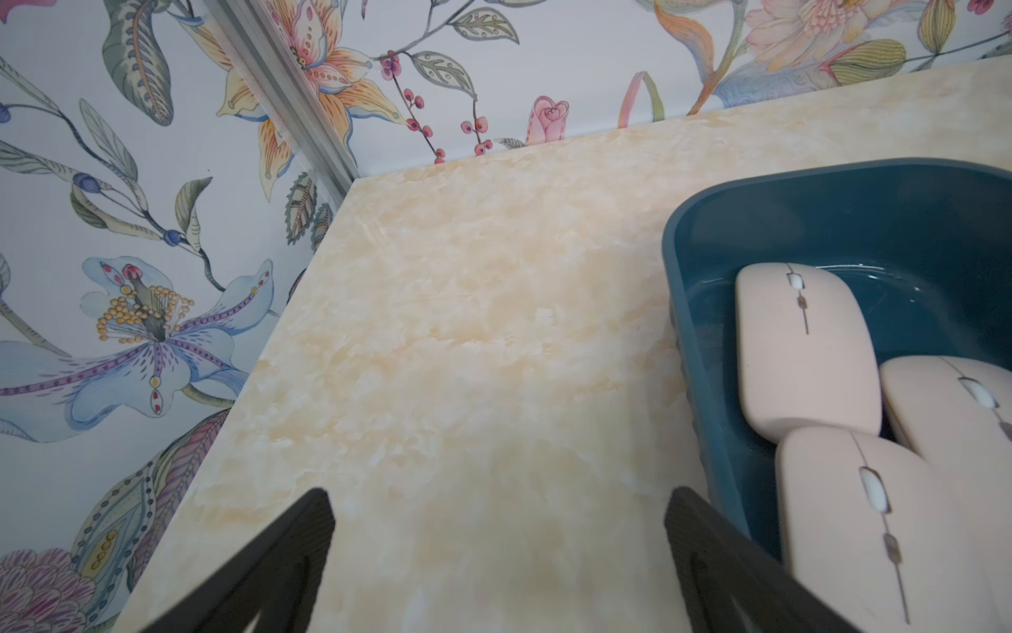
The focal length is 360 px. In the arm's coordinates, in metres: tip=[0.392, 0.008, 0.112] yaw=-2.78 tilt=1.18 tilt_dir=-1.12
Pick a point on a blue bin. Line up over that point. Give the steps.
Blue bin: pixel (904, 225)
Going straight down, the gripper lands at: (550, 565)
Offset right in the image: about 0.214 m
Offset up in the image: about 0.137 m
Image right, in the arm's axes = (cos(yaw), sin(yaw)) = (cos(-2.78), sin(-2.78)) = (-0.935, -0.354)
Image up, in the arm's axes = (-sin(yaw), cos(yaw)) = (0.354, -0.935)
Move = offset right * image right + offset up * image up = 0.214 * (-0.935, -0.354) + 0.137 * (0.354, -0.935) = (-0.152, -0.204) m
Target = tip + move = (0.392, 0.008) + (-0.152, -0.204) = (0.240, -0.196) m
Length of the move = sqrt((-0.152)^2 + (-0.204)^2) = 0.254 m
Lined up before the move (within 0.02 m)? 0.254 >= 0.02, so no
